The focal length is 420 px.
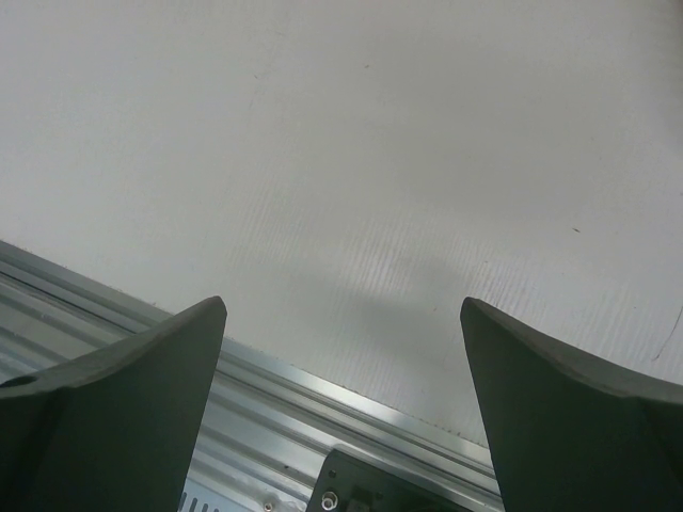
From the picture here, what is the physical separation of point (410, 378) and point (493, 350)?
229 millimetres

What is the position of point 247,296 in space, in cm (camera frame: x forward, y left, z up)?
(36.1, 8.7, -3.7)

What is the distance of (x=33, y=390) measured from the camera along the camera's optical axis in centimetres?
6.5

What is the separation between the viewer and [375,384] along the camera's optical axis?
1.112 ft

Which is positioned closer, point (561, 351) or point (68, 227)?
point (561, 351)

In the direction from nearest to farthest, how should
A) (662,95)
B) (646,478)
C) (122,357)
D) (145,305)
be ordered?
1. (646,478)
2. (122,357)
3. (662,95)
4. (145,305)

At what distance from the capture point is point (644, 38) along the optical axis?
0.32 m

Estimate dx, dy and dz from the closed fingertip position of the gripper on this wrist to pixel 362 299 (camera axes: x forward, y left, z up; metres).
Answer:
(0.194, -0.014, -0.020)

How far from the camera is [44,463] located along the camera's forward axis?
0.06 m

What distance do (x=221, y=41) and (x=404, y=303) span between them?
0.950ft

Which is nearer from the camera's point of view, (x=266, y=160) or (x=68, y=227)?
(x=266, y=160)

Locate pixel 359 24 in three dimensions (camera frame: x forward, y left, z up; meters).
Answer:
(0.359, -0.010, 0.199)

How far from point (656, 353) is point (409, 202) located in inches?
8.48

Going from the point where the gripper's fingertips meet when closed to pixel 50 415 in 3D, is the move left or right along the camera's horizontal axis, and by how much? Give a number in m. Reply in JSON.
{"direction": "left", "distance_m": 0.044}

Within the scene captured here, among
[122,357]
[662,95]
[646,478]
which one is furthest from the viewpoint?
[662,95]

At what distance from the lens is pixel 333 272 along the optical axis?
349mm

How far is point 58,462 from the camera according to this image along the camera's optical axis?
6.4 centimetres

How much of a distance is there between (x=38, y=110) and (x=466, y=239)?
0.43 metres

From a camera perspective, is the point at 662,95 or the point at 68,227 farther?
the point at 68,227

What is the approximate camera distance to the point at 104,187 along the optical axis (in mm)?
391

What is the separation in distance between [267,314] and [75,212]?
0.714 ft

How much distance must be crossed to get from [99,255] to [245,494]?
0.26 m

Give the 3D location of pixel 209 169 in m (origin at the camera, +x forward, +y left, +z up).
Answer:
(0.374, 0.124, 0.077)

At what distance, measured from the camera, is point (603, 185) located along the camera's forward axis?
317 millimetres

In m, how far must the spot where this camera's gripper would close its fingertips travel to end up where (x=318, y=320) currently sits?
0.20

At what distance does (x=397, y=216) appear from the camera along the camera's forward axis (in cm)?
34.2

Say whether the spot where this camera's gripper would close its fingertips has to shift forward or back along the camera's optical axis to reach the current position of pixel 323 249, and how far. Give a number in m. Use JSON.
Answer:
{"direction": "forward", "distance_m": 0.202}
